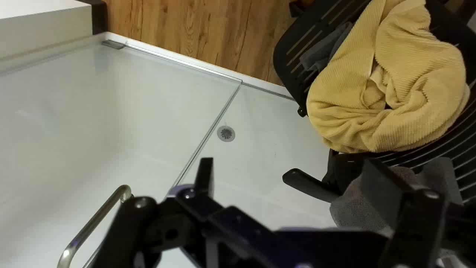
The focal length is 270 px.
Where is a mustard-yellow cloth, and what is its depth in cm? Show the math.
Pixel: (394, 67)
Endpoints: (339, 47), (450, 125)
Size in the image = √((450 - 339)² + (125 - 47)²) = 136 px
Physical size ≈ 34.0 cm
Distance = focal length × physical size / size in the image = 270 × 34.0 / 136 = 67.5 cm
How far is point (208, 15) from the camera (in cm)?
134.3
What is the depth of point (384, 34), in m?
0.736
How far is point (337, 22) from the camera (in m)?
0.778
